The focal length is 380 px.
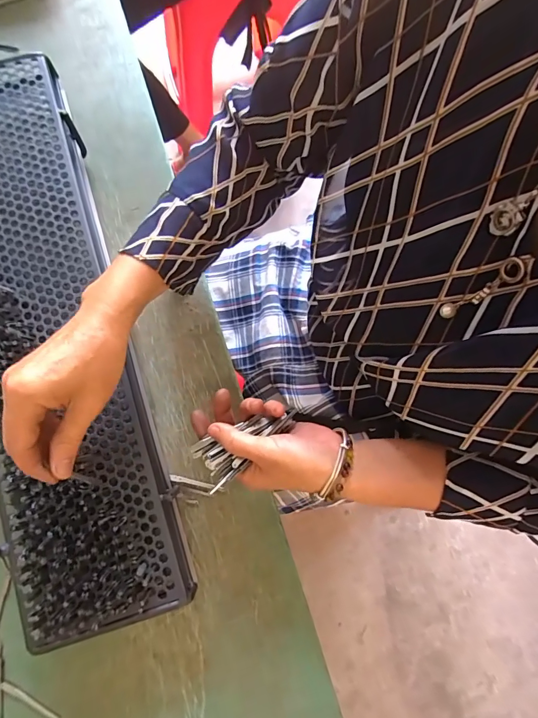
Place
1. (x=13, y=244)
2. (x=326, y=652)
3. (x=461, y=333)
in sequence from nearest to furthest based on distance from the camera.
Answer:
1. (x=461, y=333)
2. (x=13, y=244)
3. (x=326, y=652)

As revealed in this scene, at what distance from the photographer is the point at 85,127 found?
19.38 inches

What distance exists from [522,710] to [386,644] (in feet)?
1.23

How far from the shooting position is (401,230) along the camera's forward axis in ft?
0.93

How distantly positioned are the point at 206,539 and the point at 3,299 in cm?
32.2

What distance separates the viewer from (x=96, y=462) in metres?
0.34

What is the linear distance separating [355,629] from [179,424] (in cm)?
88.9

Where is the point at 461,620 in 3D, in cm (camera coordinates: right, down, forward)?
(49.7, 68.5, 98.8)

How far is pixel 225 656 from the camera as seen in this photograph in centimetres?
36.7

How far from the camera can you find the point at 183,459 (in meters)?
0.41

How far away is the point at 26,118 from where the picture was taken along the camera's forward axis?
1.383 ft

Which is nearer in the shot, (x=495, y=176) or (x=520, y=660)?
(x=495, y=176)

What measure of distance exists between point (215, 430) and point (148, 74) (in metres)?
1.03

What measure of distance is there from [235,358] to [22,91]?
39.3cm

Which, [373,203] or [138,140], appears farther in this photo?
[138,140]

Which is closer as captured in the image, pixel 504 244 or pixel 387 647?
pixel 504 244

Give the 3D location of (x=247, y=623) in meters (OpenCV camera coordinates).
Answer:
(-0.024, 0.274, 0.376)

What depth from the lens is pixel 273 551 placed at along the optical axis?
39.5cm

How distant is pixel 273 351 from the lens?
476 mm

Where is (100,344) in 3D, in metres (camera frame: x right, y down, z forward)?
(-0.121, -0.009, 0.262)

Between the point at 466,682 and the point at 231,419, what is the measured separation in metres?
1.12

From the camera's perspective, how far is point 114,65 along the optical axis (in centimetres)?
52.4

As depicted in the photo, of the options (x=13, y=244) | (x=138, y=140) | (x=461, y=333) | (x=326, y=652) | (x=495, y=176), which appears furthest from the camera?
(x=326, y=652)
